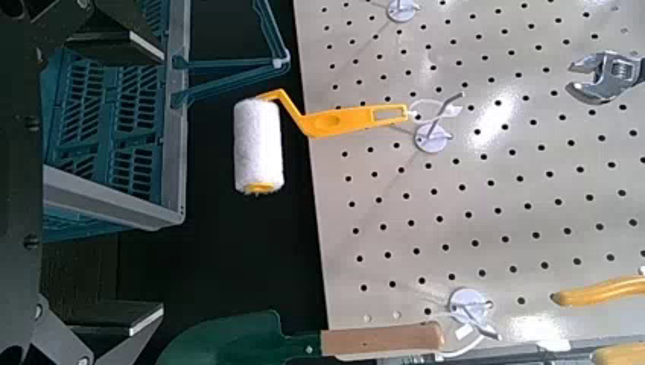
How far is pixel (502, 314) from where the picture was taken in centimetres? 30.4 cm
i need the depth for pixel (422, 234)
Give it in centimetres. 33.4 cm
At what distance from the camera does pixel (536, 149) appear in centimetres? 33.7 cm
